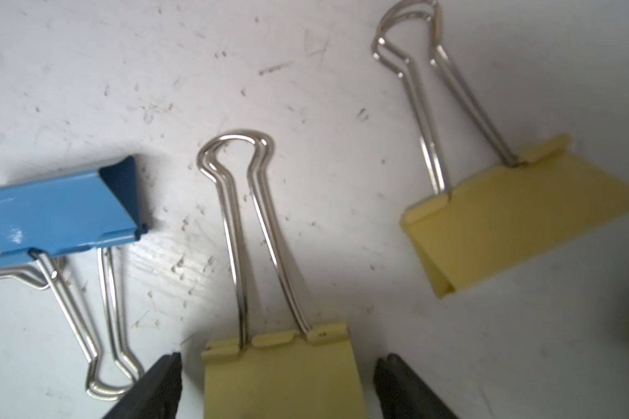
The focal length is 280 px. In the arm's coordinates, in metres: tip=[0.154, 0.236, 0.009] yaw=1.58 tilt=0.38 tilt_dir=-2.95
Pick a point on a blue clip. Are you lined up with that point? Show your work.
Blue clip: pixel (72, 212)
Going straight down, the gripper lands at: (277, 368)
Offset right in the image ≈ -0.063 m
Offset up in the image ≈ 0.051 m
Image right, in the arm's axes = (cos(yaw), sin(yaw)) = (cos(1.58), sin(1.58)) = (-0.009, 1.000)
Image up, in the arm's axes = (-sin(yaw), cos(yaw)) = (-1.000, -0.009)
Move = offset right · image right + offset up · image up = -0.063 · (-0.009, 1.000) + 0.051 · (-1.000, -0.009) = (-0.050, -0.063) m
New position = tip + move = (0.154, 0.236) + (-0.050, -0.063) = (0.104, 0.173) m
Length of the move = √((-0.050)² + (-0.063)²) = 0.080 m
Lined up (within 0.02 m)? 0.080 ≥ 0.02, so no
